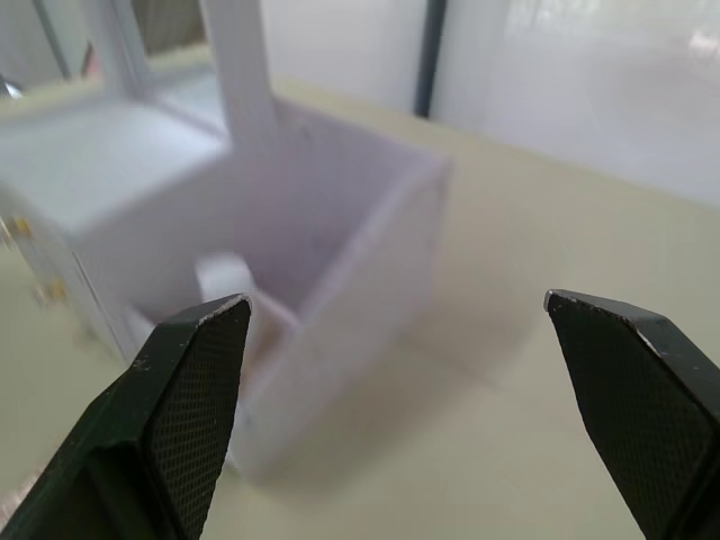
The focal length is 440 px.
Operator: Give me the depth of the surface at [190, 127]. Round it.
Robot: 0.32 meters
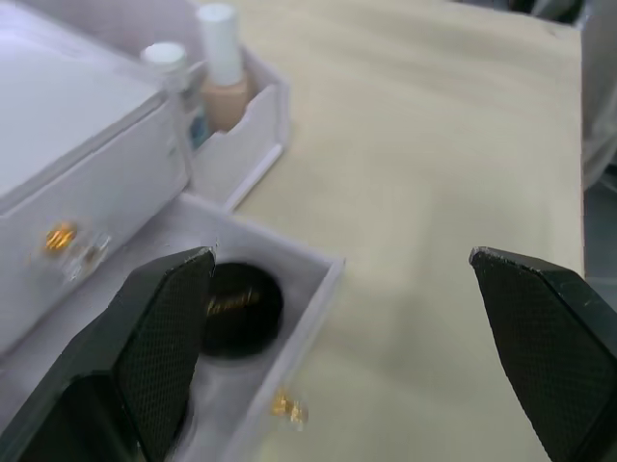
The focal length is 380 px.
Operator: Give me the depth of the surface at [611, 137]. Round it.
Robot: 0.80 meters
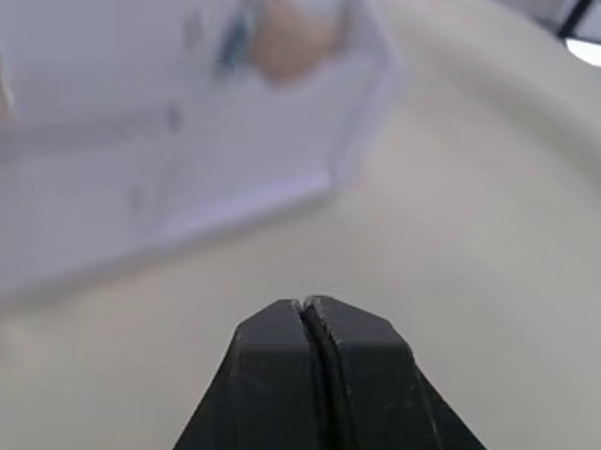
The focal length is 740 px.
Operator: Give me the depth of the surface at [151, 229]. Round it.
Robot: 0.24 meters
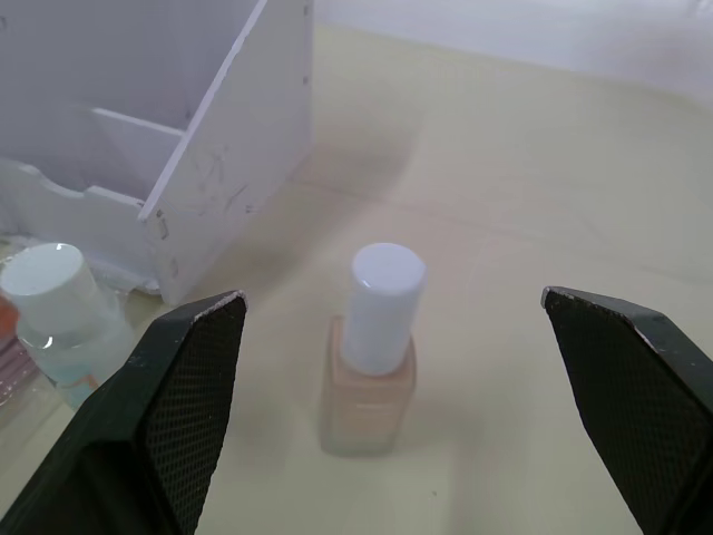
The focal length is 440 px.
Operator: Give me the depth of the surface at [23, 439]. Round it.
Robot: 0.19 meters
